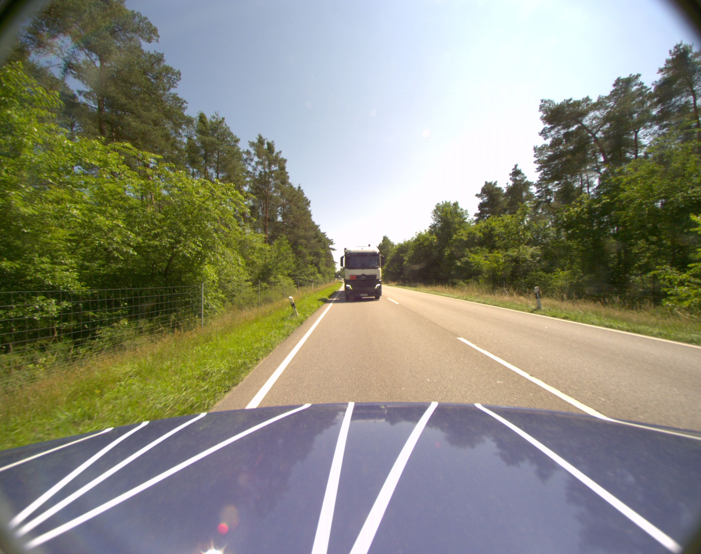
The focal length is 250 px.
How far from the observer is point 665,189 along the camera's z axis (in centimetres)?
1433

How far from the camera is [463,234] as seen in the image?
112ft

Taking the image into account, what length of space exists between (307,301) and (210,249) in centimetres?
830

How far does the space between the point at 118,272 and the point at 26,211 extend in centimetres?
767

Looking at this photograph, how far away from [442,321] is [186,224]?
10.8 metres

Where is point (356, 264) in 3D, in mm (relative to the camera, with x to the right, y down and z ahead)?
(318, -1115, 18200)

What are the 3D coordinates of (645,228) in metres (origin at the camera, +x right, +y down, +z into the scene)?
(21.84, -3.82, 18.30)

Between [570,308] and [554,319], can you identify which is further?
[570,308]

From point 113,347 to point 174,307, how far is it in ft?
10.7

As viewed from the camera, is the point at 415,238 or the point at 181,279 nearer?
the point at 181,279

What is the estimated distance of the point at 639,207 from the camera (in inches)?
600

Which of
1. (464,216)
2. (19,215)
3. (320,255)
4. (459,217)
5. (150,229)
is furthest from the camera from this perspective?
(320,255)

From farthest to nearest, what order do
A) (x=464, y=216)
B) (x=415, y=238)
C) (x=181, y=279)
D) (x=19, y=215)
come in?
(x=415, y=238), (x=464, y=216), (x=181, y=279), (x=19, y=215)

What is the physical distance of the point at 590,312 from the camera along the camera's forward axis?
9.42 metres

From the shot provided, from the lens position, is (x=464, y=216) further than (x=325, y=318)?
Yes

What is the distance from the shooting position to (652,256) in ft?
57.6

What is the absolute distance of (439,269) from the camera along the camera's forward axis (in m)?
46.4

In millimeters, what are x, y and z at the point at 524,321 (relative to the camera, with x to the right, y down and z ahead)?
(5825, 1418, 8304)

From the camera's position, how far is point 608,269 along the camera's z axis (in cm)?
1870

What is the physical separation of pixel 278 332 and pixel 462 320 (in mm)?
6268

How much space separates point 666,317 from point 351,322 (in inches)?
448

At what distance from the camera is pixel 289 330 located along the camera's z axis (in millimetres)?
7668

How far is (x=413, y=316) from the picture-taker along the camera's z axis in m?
10.1
